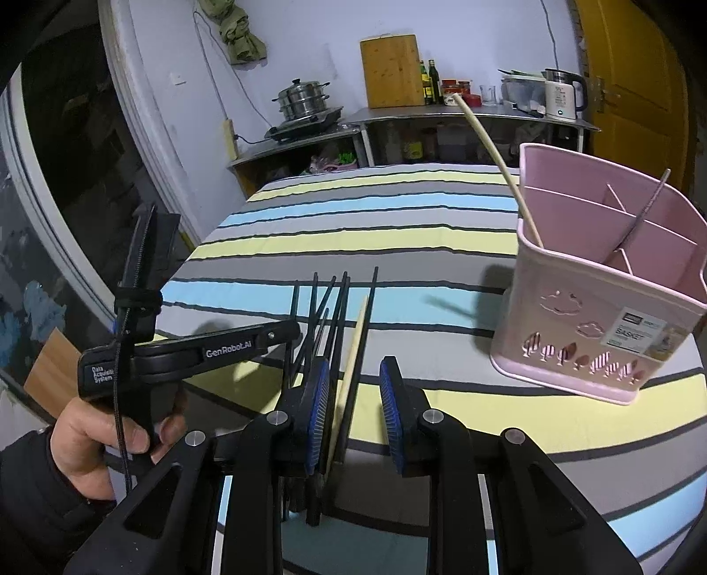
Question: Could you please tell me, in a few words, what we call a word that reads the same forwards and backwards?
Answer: A palindrome

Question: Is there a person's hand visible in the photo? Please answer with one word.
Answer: Yes

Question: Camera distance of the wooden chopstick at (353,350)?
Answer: approx. 22.3 cm

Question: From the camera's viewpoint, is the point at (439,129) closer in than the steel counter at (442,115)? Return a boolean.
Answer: false

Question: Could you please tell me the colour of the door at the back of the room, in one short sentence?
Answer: The door is a yellowish brown.

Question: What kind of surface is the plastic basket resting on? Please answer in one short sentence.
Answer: It is resting on a table with a striped covering.

